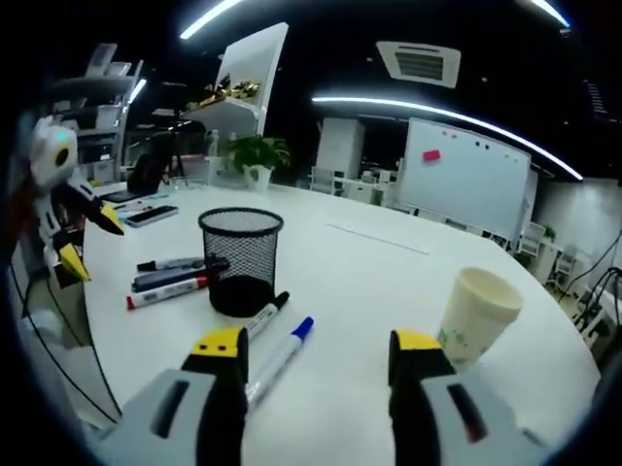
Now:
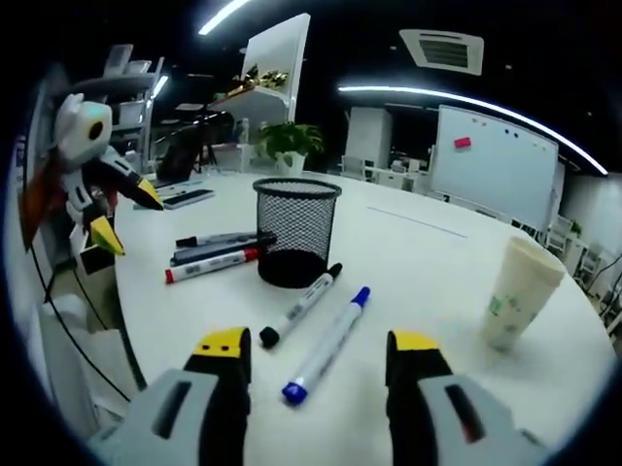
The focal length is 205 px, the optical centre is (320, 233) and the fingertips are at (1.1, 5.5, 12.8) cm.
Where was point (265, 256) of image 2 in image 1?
[217, 283]
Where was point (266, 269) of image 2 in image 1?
[217, 297]
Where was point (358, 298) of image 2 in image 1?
[299, 330]
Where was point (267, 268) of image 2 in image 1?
[217, 296]
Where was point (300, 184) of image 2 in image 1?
[247, 215]
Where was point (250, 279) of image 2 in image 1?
[202, 306]
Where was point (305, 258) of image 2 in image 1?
[254, 285]
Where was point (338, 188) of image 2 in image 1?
[281, 220]
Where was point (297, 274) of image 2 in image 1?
[246, 302]
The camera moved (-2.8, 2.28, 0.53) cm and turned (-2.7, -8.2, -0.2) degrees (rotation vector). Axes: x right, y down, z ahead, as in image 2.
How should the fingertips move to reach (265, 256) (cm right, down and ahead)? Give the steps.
Same point in image 1: (217, 283)
Lens distortion: too large to triangulate
Depth by eye ~ 19.3 cm
Right of the camera ~ -5.3 cm
Down from the camera ~ 2.3 cm
Offset = (right, down, depth) - fingertips = (-5.3, 2.3, 19.3) - (1.1, 5.5, 12.8) = (-6.4, -3.2, 6.5) cm
Is that point where the fingertips would close? no
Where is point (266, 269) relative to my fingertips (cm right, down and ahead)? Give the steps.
Same point in image 1: (217, 297)
Lens distortion: too large to triangulate
Depth by eye ~ 19.8 cm
Right of the camera = (x - centre x) * depth / focal length = (266 - 320) * 19.8 / 205 = -5.2 cm
Down from the camera = (y - centre y) * depth / focal length = (269 - 233) * 19.8 / 205 = 3.5 cm
Offset = (right, down, depth) - fingertips = (-5.2, 3.5, 19.8) - (1.1, 5.5, 12.8) = (-6.3, -2.0, 7.0) cm
Is that point where the fingertips would close? no
